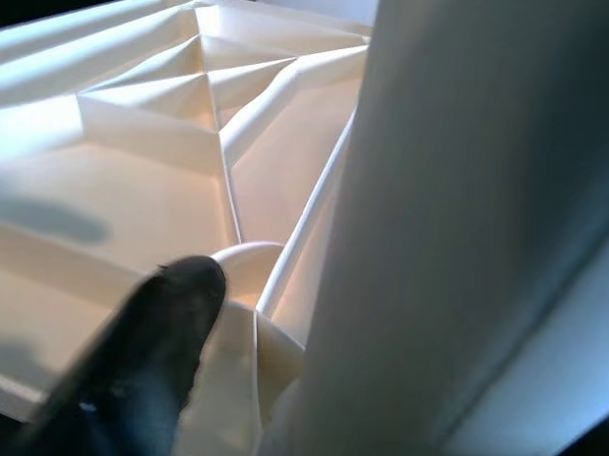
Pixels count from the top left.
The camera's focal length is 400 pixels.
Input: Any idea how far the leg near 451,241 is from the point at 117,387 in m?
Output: 0.058
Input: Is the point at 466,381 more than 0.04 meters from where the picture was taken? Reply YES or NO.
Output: YES
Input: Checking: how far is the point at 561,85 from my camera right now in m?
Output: 0.080
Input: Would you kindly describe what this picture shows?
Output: A dark gripper finger is near a pale, ribbed plastic-looking surface, with a large, smooth, whitish cylindrical piece in front on the right.
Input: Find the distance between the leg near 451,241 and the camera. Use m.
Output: 0.067
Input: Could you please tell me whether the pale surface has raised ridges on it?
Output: Yes, the pale surface has raised ridges.
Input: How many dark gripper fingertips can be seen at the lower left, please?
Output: Just one.
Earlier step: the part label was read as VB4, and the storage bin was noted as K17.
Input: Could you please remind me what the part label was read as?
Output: It was VB4.
